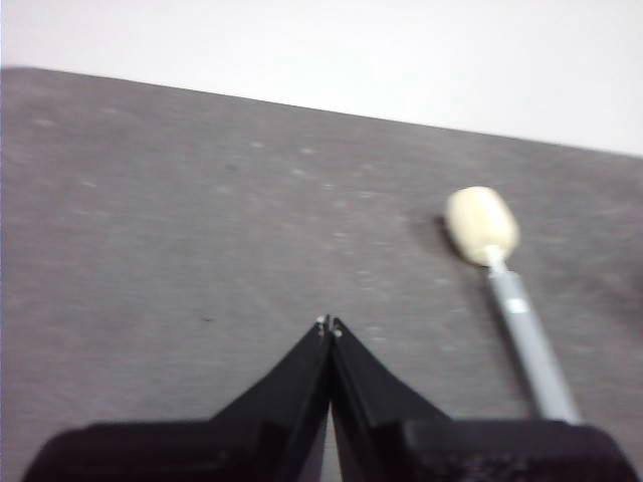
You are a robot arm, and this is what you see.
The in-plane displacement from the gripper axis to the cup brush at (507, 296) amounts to 140 mm to the right and 94 mm down.
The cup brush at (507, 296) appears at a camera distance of 359 mm.
